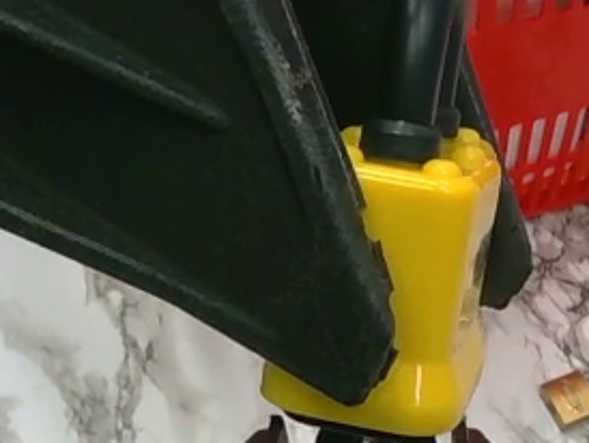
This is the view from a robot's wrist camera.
From the lens, the spot at (89,59) is about 4 inches away.
The image puts the spot at (37,413) at a depth of 21 inches.
A straight line from the spot at (37,413) to the spot at (347,173) would be 19 inches long.
The estimated distance from the spot at (168,89) to the spot at (276,299) is 1 inch.
The spot at (366,302) lies at roughly 4 inches from the camera.
The spot at (168,89) is at a depth of 4 inches.
